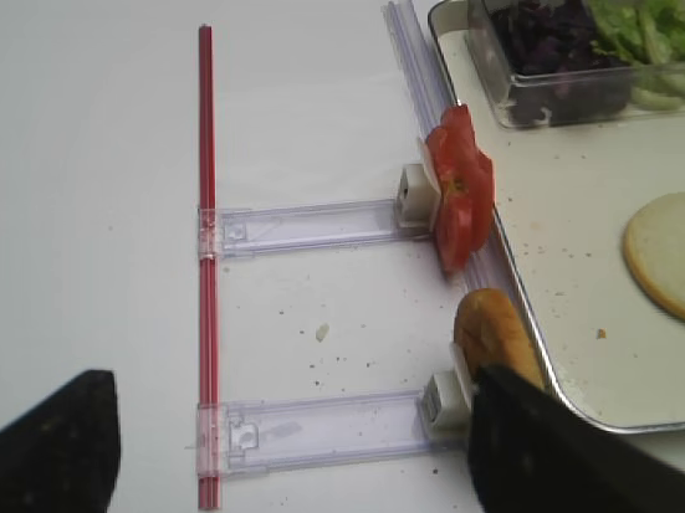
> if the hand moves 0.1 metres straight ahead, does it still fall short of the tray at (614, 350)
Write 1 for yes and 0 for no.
1
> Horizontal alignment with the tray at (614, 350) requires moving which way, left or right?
right
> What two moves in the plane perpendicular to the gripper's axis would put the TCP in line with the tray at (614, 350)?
right 0.186 metres, down 0.101 metres
